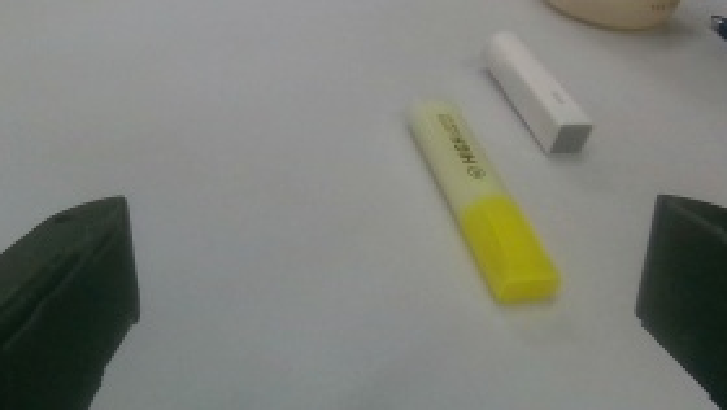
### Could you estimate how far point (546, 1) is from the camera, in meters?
0.44 meters

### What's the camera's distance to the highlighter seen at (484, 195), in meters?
0.23 meters

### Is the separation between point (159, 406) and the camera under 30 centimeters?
Yes

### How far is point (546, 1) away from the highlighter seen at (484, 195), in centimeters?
28 centimeters

